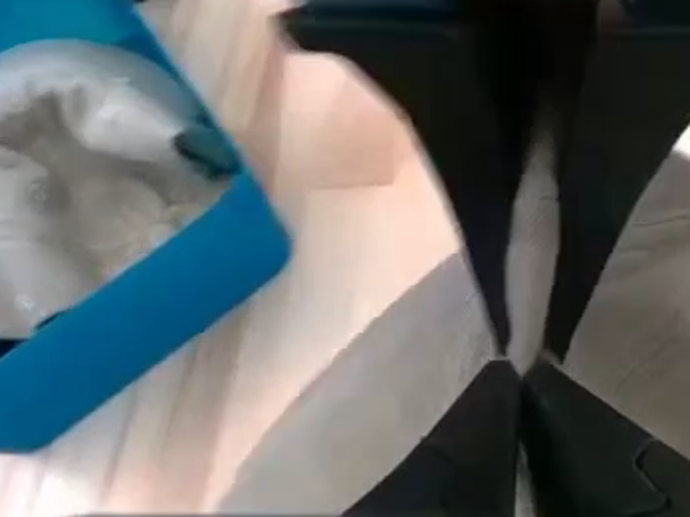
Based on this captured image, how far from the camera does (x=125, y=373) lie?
1.068 ft

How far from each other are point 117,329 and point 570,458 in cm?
26.2

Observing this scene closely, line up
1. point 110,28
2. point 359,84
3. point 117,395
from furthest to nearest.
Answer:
point 110,28 → point 359,84 → point 117,395

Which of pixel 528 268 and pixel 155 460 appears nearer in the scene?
pixel 528 268

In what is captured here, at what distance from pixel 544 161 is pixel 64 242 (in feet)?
0.915

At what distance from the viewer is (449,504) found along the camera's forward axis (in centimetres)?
6.0

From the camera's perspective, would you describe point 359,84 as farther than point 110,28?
No

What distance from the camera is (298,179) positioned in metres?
0.361

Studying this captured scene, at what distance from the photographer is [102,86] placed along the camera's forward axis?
32.1 centimetres

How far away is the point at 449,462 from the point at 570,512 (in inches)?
0.65

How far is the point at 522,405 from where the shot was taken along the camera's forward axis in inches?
3.46

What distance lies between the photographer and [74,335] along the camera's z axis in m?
0.287

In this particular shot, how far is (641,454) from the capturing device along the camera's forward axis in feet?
0.214

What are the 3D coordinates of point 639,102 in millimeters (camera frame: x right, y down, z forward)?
(44, -24, 91)

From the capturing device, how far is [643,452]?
0.215 feet

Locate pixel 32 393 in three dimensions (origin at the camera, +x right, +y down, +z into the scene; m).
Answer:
(-0.130, 0.058, 0.297)

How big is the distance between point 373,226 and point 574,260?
0.213 meters

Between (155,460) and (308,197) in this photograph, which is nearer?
(155,460)

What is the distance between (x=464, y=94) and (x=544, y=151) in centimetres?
2.3

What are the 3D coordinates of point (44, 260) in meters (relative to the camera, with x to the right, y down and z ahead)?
(-0.139, 0.001, 0.334)

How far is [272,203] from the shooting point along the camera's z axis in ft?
1.180

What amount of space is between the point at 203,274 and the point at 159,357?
5.7 cm

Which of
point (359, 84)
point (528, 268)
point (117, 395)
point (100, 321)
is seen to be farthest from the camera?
point (359, 84)
